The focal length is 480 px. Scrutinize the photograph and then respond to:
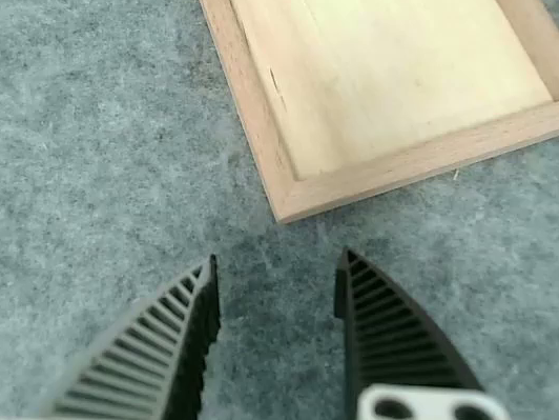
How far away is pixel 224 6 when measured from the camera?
0.177 meters

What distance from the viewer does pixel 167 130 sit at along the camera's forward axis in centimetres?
17.7

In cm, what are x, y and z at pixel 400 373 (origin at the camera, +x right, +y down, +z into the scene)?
(2.3, 3.2, 9.5)

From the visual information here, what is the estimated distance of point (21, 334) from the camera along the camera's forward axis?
6.35 inches

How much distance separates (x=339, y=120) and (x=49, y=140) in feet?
0.359

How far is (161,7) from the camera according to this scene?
0.623 feet

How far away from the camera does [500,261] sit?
167mm

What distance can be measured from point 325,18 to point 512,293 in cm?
12.2

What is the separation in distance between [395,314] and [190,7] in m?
0.146

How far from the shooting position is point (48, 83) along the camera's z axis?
182mm

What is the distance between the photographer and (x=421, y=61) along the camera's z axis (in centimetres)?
18.5

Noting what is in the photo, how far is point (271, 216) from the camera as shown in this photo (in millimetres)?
170

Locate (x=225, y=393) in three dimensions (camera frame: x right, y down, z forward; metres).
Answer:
(-0.018, 0.059, 0.158)

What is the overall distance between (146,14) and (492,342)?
17.6 cm

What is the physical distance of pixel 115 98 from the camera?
182 millimetres

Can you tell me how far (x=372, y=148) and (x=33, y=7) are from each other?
14.9 centimetres

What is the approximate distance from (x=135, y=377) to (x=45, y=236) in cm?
9.9

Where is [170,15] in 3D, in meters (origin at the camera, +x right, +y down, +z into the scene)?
(-0.044, -0.079, 0.190)
